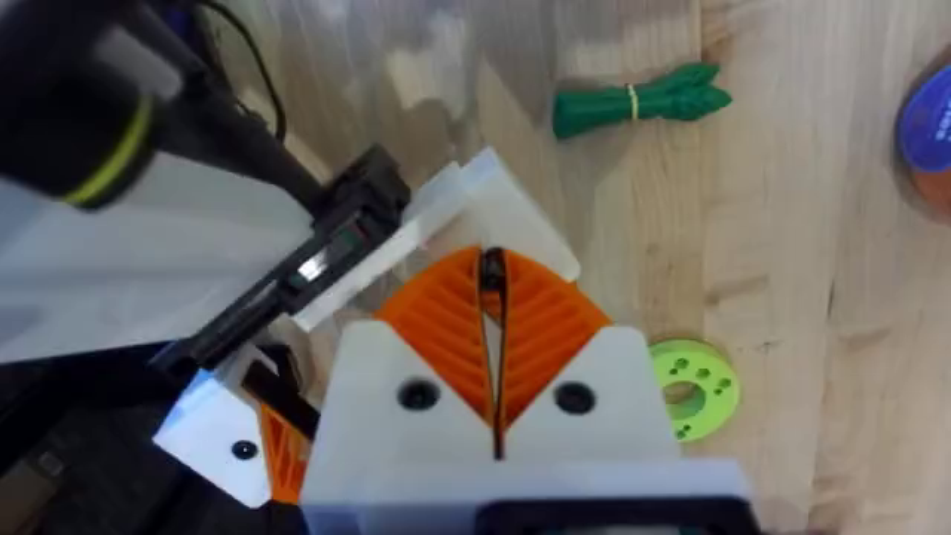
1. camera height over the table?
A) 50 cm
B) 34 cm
B
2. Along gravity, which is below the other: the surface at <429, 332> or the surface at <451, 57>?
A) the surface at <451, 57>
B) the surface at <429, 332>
A
